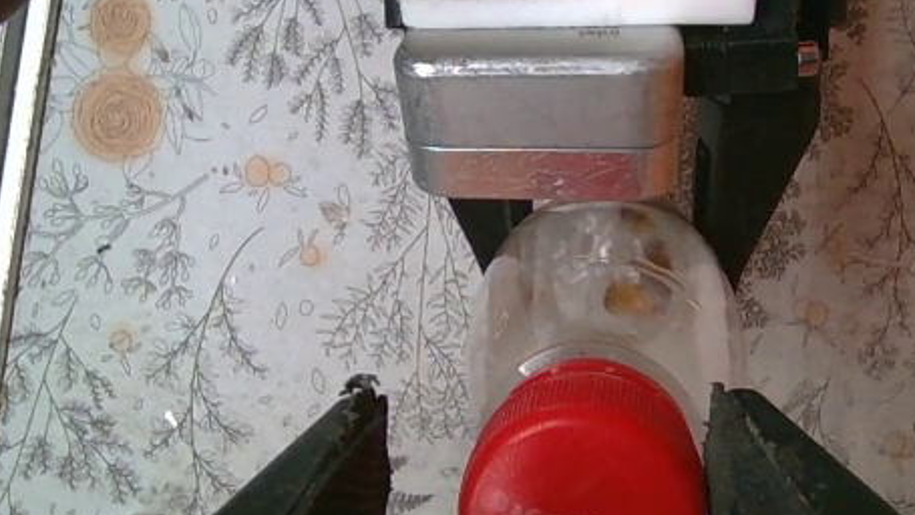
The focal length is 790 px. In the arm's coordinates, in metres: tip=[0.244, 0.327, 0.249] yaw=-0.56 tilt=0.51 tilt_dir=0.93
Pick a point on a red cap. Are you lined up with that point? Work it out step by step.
Red cap: at (584, 503)
Spot straight below the gripper: (544, 424)
Error right in the image ≈ 0.005 m
Error up in the image ≈ -0.008 m
Image right, in the arm's axes = (cos(yaw), sin(yaw)) = (cos(-0.56), sin(-0.56)) = (0.847, -0.531)
Image up, in the arm's axes = (-sin(yaw), cos(yaw)) = (0.531, 0.847)
Move = error right × image right + error up × image up = 0.005 × (0.847, -0.531) + (-0.008) × (0.531, 0.847) = (0.000, -0.009) m
New position = tip + move = (0.244, 0.327) + (0.000, -0.009) = (0.244, 0.318) m
Distance to move = √(0.000² + (-0.009)²) = 0.009 m
Lined up (within 0.02 m)? 0.009 < 0.02, so yes
